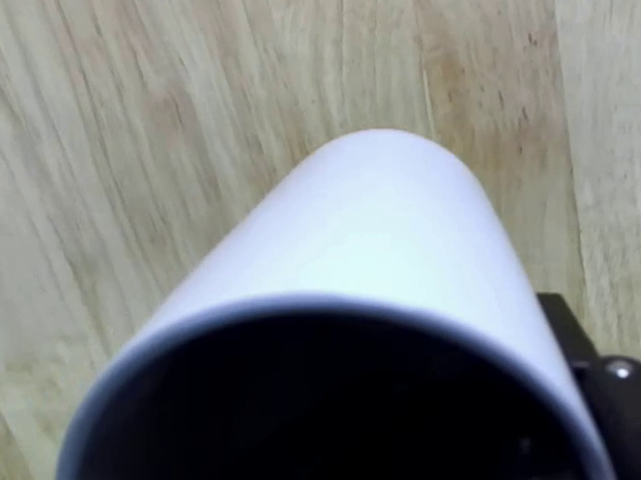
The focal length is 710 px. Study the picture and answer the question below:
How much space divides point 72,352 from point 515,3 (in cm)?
22.6

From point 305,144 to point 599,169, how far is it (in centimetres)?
12.0

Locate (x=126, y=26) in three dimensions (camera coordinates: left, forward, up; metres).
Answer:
(0.068, 0.263, 0.076)

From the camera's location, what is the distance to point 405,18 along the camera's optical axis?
262mm

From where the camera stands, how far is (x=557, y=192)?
0.285m

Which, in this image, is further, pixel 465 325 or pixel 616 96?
pixel 616 96

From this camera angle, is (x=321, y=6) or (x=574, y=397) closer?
(x=574, y=397)

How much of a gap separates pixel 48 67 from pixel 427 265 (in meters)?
0.210

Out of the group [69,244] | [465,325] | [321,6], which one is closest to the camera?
[465,325]

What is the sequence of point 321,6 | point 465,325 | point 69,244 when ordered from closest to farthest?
point 465,325 → point 321,6 → point 69,244

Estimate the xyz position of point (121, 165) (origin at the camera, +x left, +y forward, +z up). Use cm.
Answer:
(7.5, 28.0, 2.8)

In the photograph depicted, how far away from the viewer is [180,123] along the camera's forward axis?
27.5cm

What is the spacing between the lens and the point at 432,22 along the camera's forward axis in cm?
26.2

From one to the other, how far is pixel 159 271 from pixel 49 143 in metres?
0.063

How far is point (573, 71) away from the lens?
26.9 cm

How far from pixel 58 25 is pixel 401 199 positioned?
181 millimetres

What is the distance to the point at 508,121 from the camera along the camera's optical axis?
27.5cm

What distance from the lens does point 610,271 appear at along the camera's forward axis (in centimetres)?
29.7

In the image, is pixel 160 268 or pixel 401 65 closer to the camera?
pixel 401 65

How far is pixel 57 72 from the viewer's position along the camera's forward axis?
0.269m

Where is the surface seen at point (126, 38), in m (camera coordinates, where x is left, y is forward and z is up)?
(0.069, 0.265, 0.072)

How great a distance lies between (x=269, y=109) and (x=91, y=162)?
0.230 ft

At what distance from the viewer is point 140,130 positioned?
10.85 inches
